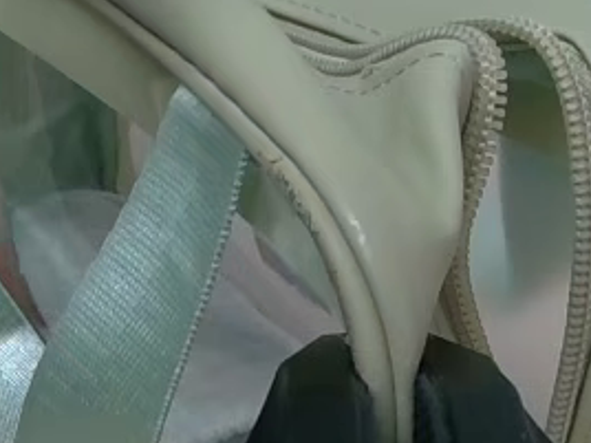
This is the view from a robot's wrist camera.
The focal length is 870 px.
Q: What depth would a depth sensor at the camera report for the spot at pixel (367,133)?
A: 9.9 cm
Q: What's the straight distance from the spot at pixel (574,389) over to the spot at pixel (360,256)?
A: 4.8 cm
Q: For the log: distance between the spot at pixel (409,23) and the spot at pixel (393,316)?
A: 5.4 cm
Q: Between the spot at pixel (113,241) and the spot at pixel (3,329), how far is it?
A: 7.9 cm
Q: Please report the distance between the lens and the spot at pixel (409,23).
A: 12.2 cm
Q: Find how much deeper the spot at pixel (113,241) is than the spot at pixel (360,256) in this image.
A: 4.0 cm
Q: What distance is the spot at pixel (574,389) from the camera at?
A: 11.5 cm
